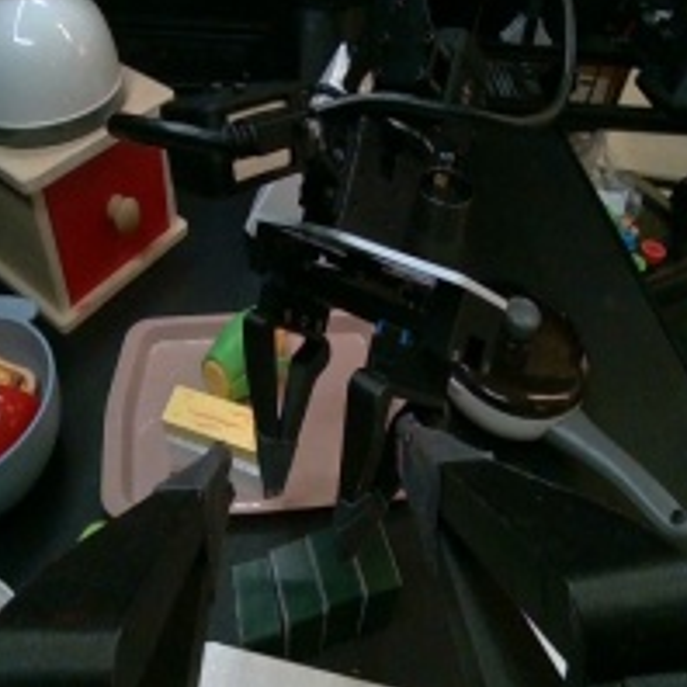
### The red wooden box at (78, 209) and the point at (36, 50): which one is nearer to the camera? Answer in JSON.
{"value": "point at (36, 50)"}

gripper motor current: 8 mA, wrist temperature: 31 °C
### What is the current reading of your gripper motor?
8 mA

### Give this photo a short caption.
Robot arms over a table of toy kitchen items

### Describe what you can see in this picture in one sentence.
A black robot arm with a two-fingered gripper reaches over a dark table holding a pink tray with toy-like items, a lidded pan, a bowl, a dark green block and a wooden box with a red front.

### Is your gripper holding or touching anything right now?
My gripper's jaws are open, and I can't see anything held between them.

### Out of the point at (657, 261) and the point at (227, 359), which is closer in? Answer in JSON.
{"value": "point at (227, 359)"}

